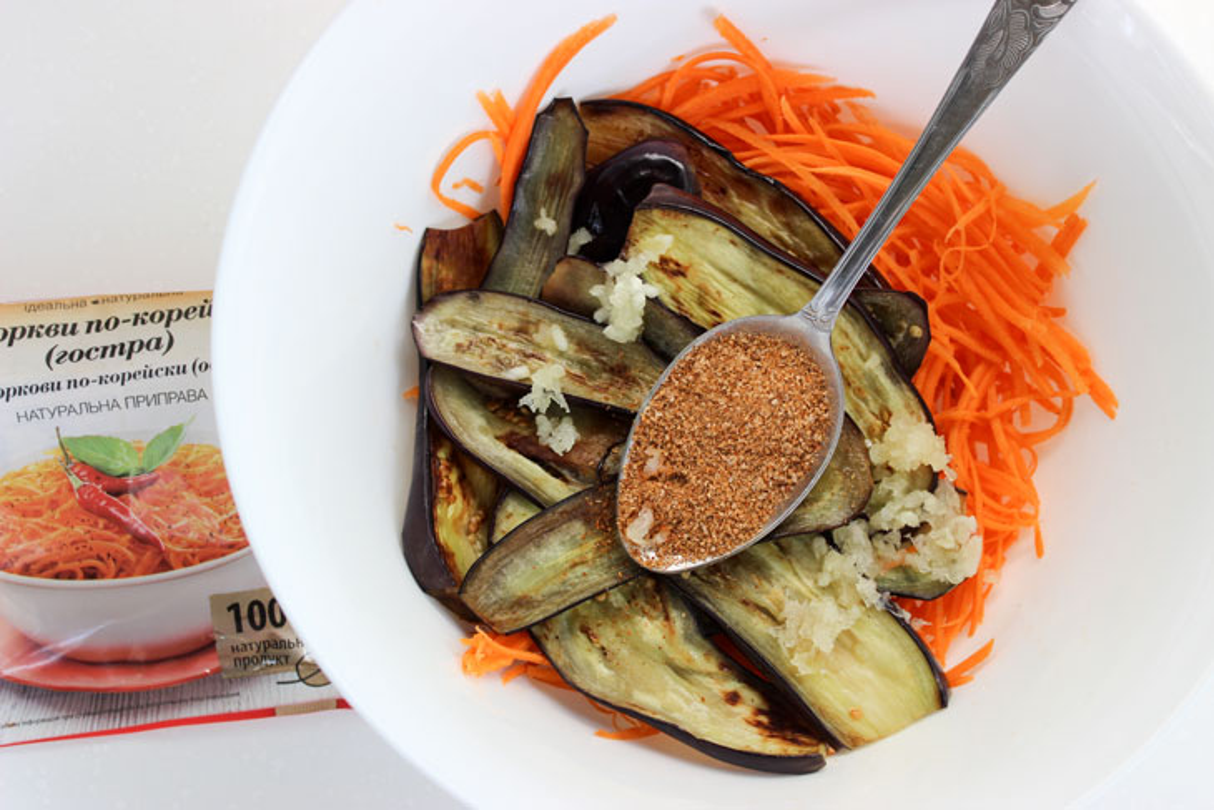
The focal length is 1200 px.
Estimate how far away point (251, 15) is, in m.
0.36
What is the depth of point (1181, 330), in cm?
29.1
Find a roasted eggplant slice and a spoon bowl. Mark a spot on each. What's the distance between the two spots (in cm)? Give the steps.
Roasted eggplant slice: pixel (599, 554), depth ~ 28.9 cm
Spoon bowl: pixel (830, 429), depth ~ 29.4 cm
Offset across the image ~ 6.4 cm
Depth offset = 29.4 - 28.9 = 0.5 cm
Total distance = sqrt(offset across the image**2 + depth offset**2) = sqrt(6.4**2 + 0.5**2) = 6.4 cm
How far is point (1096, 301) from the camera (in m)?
0.31
